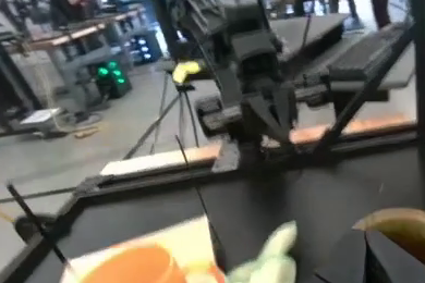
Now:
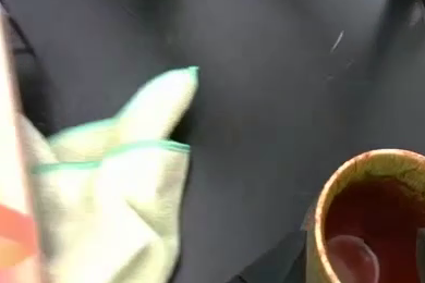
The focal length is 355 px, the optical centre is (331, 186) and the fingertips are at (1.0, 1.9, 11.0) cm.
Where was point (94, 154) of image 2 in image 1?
[247, 274]
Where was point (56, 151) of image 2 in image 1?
[230, 277]
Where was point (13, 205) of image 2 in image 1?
out of view
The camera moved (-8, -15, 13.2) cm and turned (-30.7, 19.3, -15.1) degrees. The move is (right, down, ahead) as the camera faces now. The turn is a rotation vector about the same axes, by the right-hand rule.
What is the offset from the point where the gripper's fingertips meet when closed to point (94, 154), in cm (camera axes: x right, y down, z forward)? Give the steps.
Same point in image 1: (247, 274)
Lens distortion: small
With the camera's turn undone = (247, 274) rotated by (30.7, -19.3, 15.1) degrees = (100, 28)
Disparity in y = 28 - 154 = -126 px
Pixels from centre = 28 - 186 = -158 px
Depth = (focal length * move down - pixels from centre * move ahead) / disparity = (355 * (-15) - (-158) * 13.2) / (-126) = (-5325 - (-2085.6)) / (-126) = -3239.4 / (-126) = 25.7 cm
Right of the camera ≈ -17.5 cm
Down from the camera ≈ -2.4 cm
From the fingertips = (right, down, depth) - fingertips = (-17.5, -2.4, 25.7) - (1.0, 1.9, 11.0) = (-18.5, -4.3, 14.7) cm
Between the fingers? no
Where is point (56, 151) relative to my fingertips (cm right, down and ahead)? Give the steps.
Same point in image 1: (230, 277)
Lens distortion: small
With the camera's turn undone = (230, 277) rotated by (30.7, -19.3, 15.1) degrees = (75, 25)
Disparity in y = 25 - 151 = -126 px
Pixels from centre = 25 - 186 = -161 px
Depth = (focal length * move down - pixels from centre * move ahead) / disparity = (355 * (-15) - (-161) * 13.2) / (-126) = (-5325 - (-2125.2)) / (-126) = -3199.8 / (-126) = 25.4 cm
Right of the camera ≈ -20.1 cm
Down from the camera ≈ -2.5 cm
From the fingertips = (right, down, depth) - fingertips = (-20.1, -2.5, 25.4) - (1.0, 1.9, 11.0) = (-21.1, -4.4, 14.4) cm
Between the fingers? no
